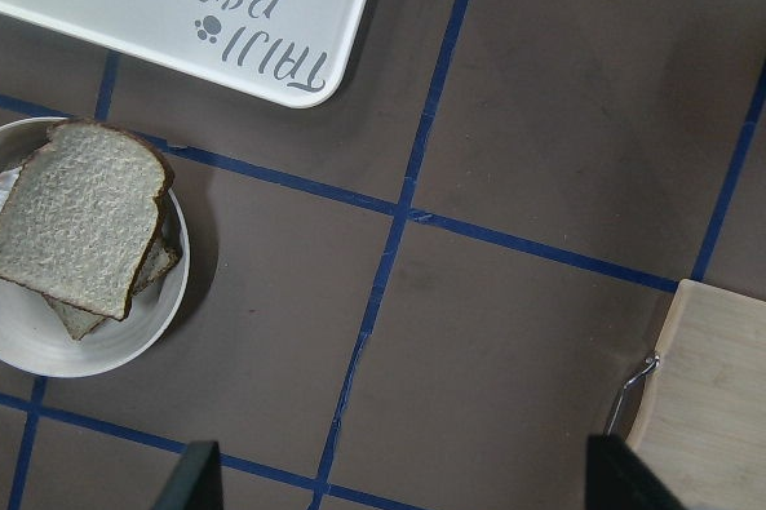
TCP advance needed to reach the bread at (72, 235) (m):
0.279
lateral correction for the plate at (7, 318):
left
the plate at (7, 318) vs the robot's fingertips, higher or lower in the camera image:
higher
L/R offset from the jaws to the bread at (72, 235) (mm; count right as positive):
-217
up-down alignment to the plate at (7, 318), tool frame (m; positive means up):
-0.044
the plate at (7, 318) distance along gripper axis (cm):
31.5
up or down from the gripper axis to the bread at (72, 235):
up
